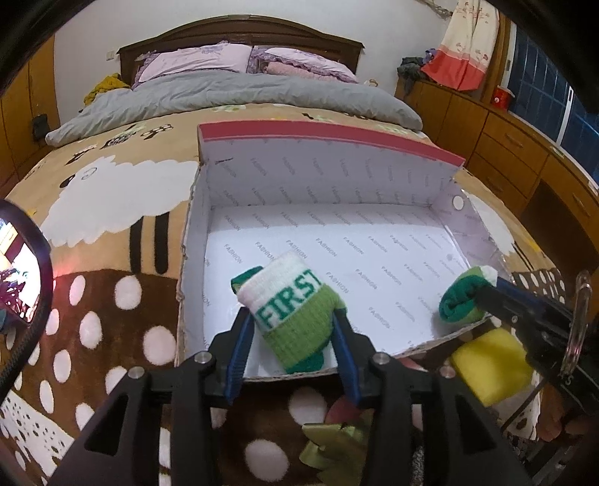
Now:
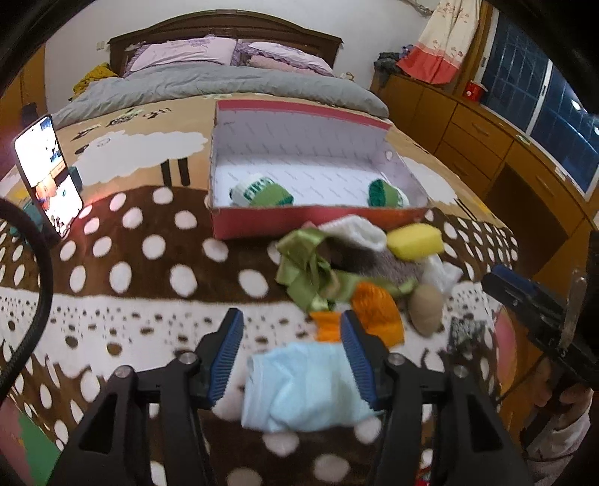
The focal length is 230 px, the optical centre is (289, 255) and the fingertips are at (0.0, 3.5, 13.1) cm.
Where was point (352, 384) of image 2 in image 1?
out of view
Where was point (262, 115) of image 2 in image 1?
[277, 145]
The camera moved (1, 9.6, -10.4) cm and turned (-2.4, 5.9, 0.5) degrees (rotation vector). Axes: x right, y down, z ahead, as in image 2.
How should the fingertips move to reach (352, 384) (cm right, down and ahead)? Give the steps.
In image 1: out of view, so can't triangulate
Depth ≈ 13.3 cm
Right of the camera ≈ 4.3 cm
Down from the camera ≈ 8.7 cm
Offset = (right, down, depth) - fingertips = (4.3, 8.7, 13.3) - (0.0, 3.5, 13.1) = (4.3, 5.2, 0.2) cm
Between the fingers? no
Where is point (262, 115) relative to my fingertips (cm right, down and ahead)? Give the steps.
In image 1: (277, 145)
Lens distortion: too large to triangulate
Depth ≈ 27.0 cm
Right of the camera ≈ -3.7 cm
Down from the camera ≈ -19.2 cm
Offset = (right, down, depth) - fingertips = (-3.7, -19.2, 27.0) - (0.0, 3.5, 13.1) = (-3.7, -22.7, 13.9) cm
Between the fingers? no
